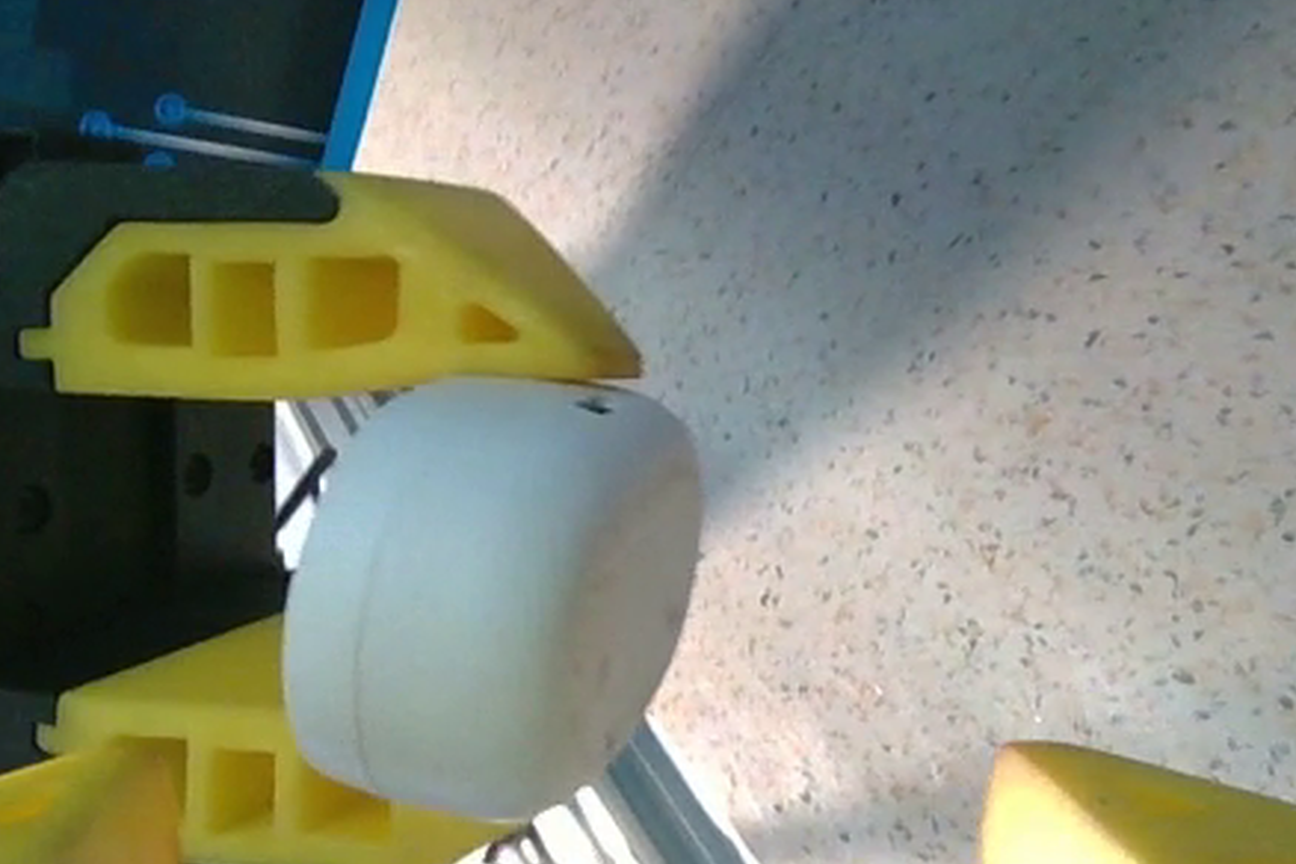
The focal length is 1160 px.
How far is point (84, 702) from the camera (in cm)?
13.2
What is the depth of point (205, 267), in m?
0.128
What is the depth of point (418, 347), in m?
0.125
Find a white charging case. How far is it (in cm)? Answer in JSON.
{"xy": [486, 599], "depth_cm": 10.0}
